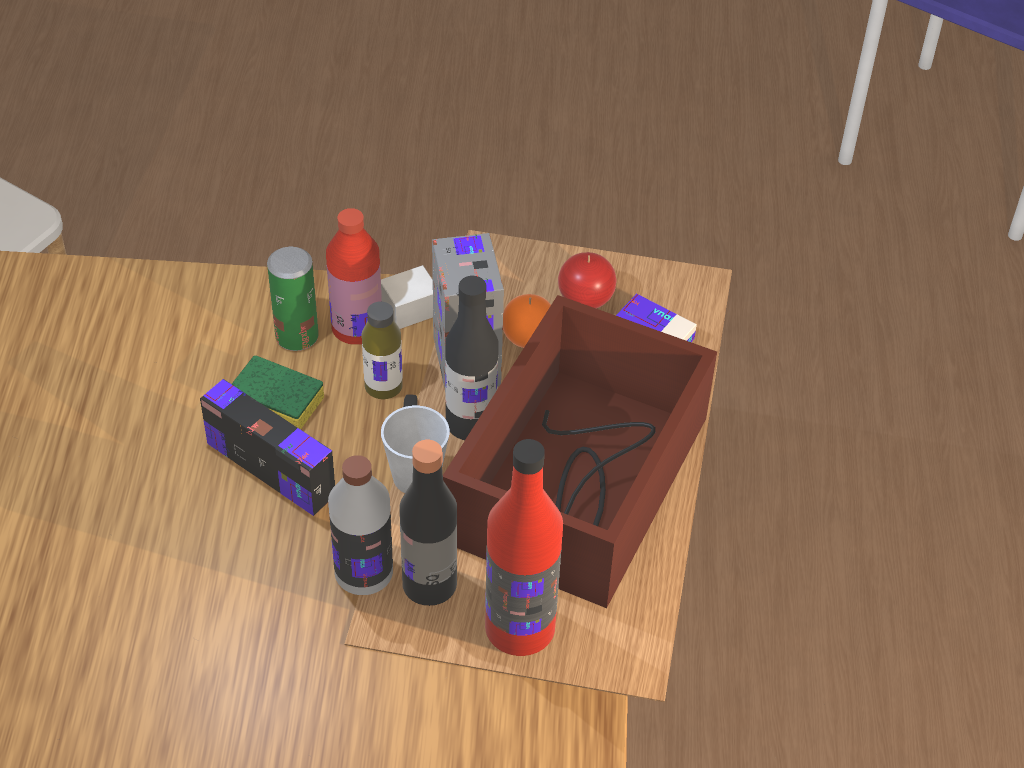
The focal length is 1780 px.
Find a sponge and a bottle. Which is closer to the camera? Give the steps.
Sponge: at (281, 389), depth ~ 209.7 cm
Bottle: at (361, 529), depth ~ 185.1 cm
Comparison: 185.1 < 209.7
Closer: bottle
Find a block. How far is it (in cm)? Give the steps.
Pixel: (409, 296)
Endpoints: (401, 273), (418, 321)
Apparent size = sqrt((418 - 401)**2 + (321 - 273)**2) = 51 px
Actual size ~ 6.3 cm
Depth = focal length * actual size / apparent size = 1780 * 6.3 / 51 = 219.9 cm
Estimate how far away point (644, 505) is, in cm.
193.4
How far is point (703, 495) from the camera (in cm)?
309.9
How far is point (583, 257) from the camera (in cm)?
219.8
